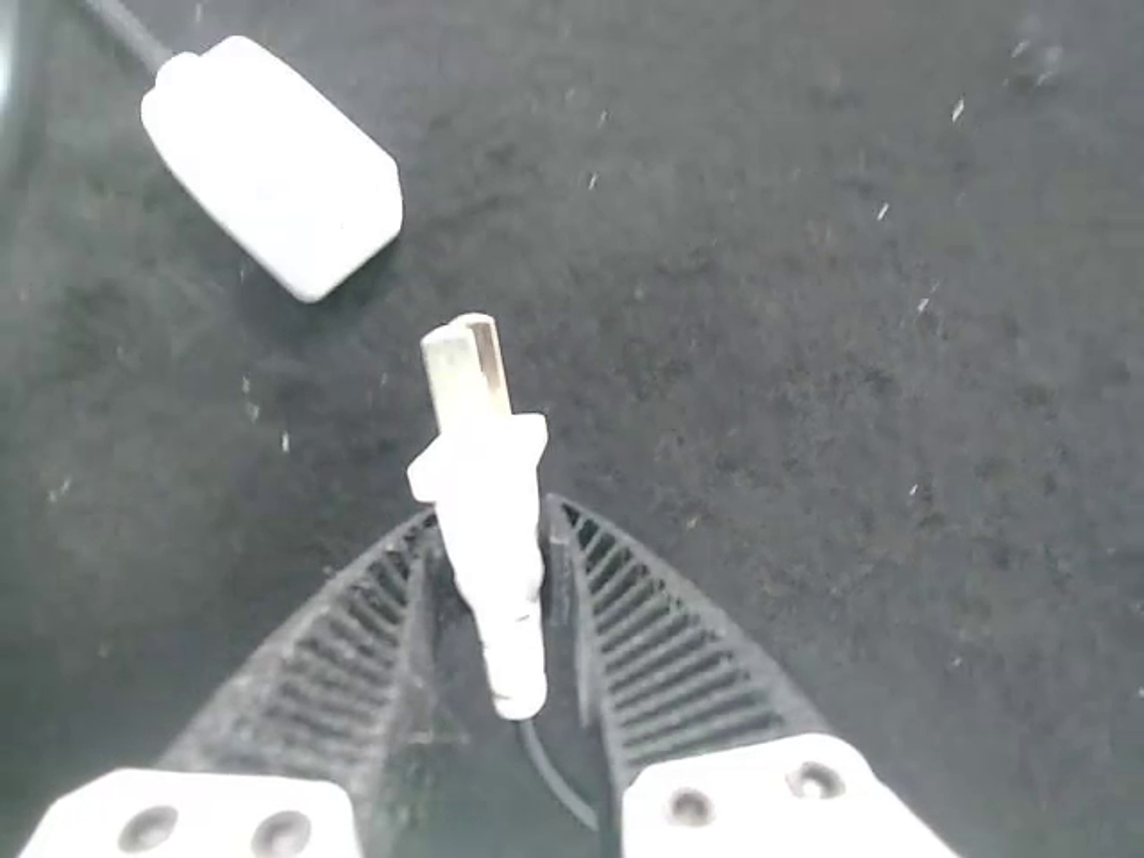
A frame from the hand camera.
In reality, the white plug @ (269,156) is 0.034 meters wide.
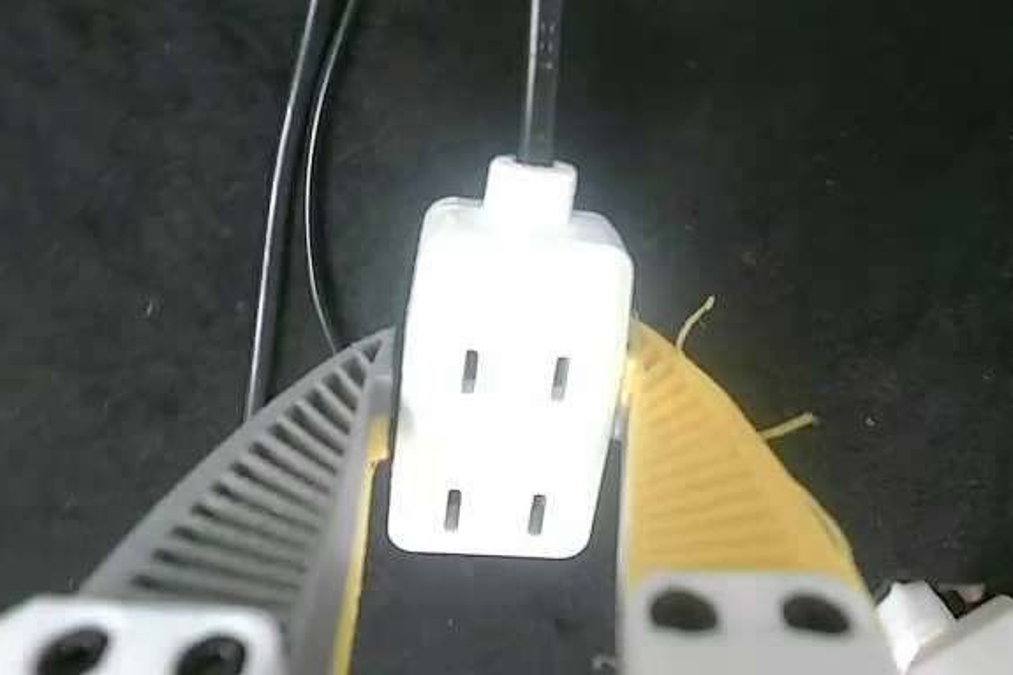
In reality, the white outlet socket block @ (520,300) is 0.031 meters wide.
